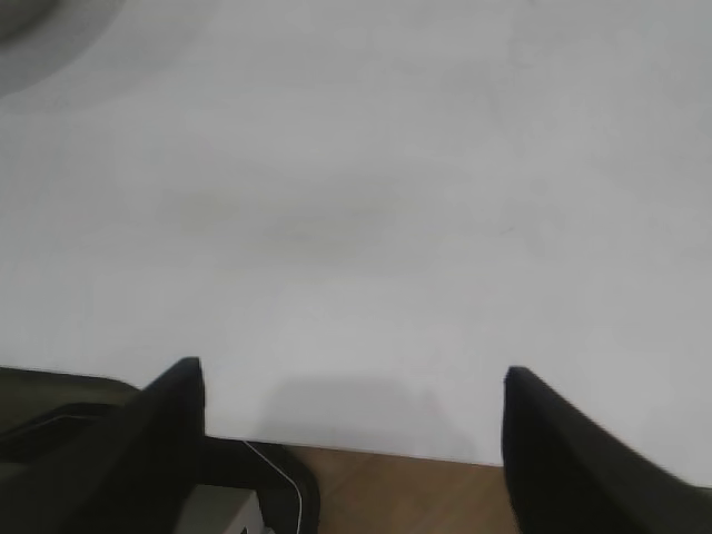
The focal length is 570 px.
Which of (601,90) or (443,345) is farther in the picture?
(601,90)

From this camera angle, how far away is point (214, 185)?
0.31m

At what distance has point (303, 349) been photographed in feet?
0.93

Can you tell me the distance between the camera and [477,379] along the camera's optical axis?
0.28m

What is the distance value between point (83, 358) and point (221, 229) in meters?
0.09

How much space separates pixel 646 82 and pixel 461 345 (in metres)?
0.19

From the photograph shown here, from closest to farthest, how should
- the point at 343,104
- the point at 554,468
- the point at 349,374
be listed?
1. the point at 554,468
2. the point at 349,374
3. the point at 343,104

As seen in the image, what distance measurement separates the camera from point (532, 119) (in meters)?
0.33

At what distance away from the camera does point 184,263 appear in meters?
0.30

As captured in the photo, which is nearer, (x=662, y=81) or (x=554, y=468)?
(x=554, y=468)

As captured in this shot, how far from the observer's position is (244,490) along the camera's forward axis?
652 millimetres

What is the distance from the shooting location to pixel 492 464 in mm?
266

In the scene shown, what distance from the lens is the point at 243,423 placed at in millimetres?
271

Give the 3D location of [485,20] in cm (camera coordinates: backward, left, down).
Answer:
(-34.8, -7.7, -14.2)

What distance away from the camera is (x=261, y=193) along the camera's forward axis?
12.26 inches

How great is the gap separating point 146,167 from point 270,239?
3.25 inches

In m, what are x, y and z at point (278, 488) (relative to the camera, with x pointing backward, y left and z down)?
(-0.651, 0.091, 0.265)

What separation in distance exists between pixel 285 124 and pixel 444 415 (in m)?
0.18

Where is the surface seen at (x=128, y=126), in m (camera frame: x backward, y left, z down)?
(-0.325, 0.130, -0.073)

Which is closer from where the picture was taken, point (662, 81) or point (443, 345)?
point (443, 345)

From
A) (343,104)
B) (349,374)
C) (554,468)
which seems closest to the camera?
(554,468)

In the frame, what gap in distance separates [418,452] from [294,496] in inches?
17.09

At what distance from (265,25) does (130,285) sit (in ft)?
0.57
